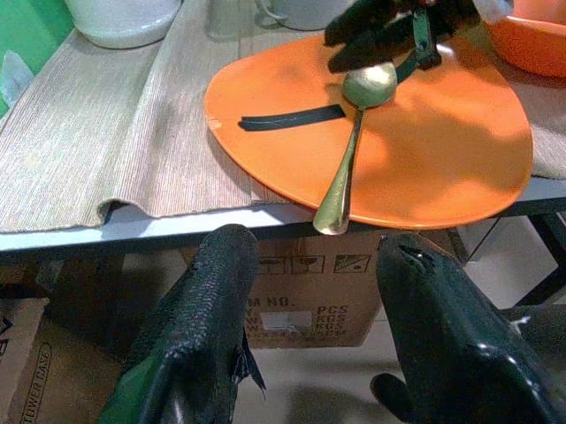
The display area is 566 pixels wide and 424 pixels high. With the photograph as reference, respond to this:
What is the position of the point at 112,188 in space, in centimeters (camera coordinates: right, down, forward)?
(-10.9, -1.6, 22.3)

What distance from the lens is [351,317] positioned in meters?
0.71

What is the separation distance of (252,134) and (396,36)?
0.369ft

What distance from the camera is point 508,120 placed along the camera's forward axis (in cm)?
24.9

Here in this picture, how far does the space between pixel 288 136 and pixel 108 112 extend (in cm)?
15.1

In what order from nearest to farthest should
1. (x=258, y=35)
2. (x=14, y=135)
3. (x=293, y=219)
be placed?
(x=293, y=219), (x=14, y=135), (x=258, y=35)

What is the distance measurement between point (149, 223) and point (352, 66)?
179 mm

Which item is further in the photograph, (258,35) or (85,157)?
(258,35)

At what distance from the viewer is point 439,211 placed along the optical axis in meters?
0.20

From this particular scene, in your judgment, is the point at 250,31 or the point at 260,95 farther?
the point at 250,31

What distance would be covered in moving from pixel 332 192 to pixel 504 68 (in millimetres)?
213

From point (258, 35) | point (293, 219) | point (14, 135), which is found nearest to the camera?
point (293, 219)

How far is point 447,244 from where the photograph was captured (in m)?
0.98

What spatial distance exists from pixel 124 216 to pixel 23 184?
0.08 m

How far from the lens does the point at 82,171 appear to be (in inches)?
9.69

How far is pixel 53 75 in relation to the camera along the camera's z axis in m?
0.32

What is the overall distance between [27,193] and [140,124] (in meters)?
0.09

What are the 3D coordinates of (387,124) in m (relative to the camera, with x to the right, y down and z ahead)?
(0.074, -0.065, 0.261)

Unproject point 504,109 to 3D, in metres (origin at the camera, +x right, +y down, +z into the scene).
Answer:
(0.156, -0.076, 0.255)

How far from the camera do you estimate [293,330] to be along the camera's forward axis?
2.536ft

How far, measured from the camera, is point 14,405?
1.063 ft

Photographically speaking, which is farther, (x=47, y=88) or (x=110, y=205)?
(x=47, y=88)

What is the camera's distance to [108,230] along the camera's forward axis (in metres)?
0.22
